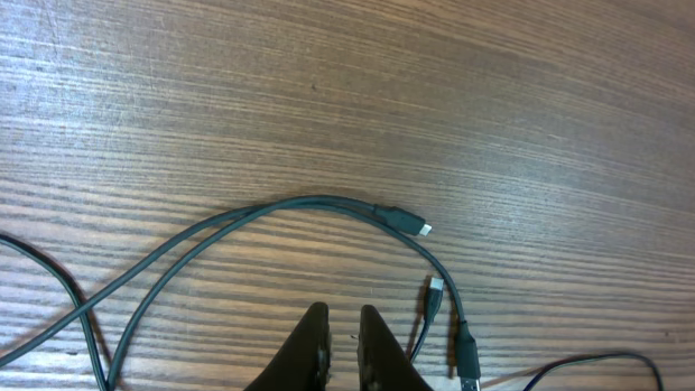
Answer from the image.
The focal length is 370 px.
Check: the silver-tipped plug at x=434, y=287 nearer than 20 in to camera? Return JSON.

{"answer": true}

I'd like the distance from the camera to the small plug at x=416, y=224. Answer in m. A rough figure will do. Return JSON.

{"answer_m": 0.22}

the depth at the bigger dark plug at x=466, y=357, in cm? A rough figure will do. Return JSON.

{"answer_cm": 24}

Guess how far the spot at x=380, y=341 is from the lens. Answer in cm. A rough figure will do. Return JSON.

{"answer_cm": 7}

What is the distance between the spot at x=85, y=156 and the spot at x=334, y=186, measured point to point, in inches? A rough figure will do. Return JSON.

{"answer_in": 5}

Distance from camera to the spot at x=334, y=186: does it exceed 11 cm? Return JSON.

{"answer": true}

